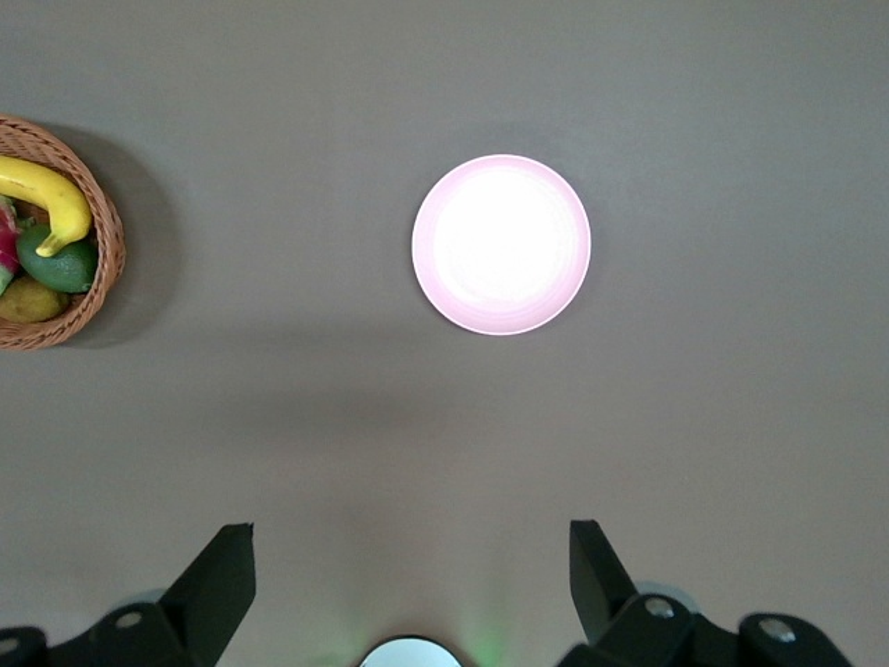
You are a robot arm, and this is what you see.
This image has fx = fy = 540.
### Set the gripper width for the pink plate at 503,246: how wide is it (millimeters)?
Around 199 mm, I'd say.

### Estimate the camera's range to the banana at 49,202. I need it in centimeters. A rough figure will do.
Estimated at 55 cm.

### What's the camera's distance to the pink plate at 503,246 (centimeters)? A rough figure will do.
The depth is 61 cm.

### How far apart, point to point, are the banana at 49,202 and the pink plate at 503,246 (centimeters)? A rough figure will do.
It's about 48 cm.

